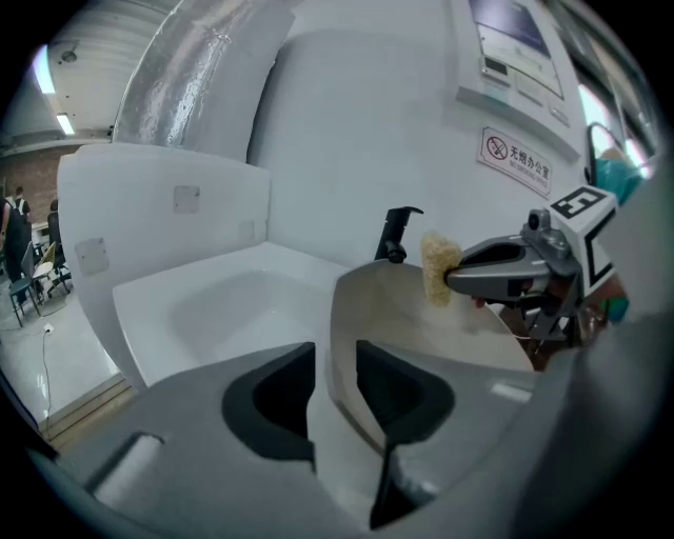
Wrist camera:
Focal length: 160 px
> Of pixel (252, 235) and pixel (290, 270), which has the smaller depth?
Pixel (290, 270).
> Is pixel (283, 260) farther from the camera than pixel (345, 295), or is it the other way around?
Pixel (283, 260).
> how far between pixel (345, 295) and pixel (283, 260)
Roughly is fine.
Approx. 265 mm.
> As seen in the photo, which lies farther from the camera: pixel (321, 152) or pixel (420, 163)?
Pixel (321, 152).
> What distance is there between pixel (194, 340) and pixel (321, 152)? Roughly is fine.
Approx. 485 mm.
> If I'm looking through this camera, how far away is pixel (194, 340)? Roughly is fine.
Approx. 138 mm.
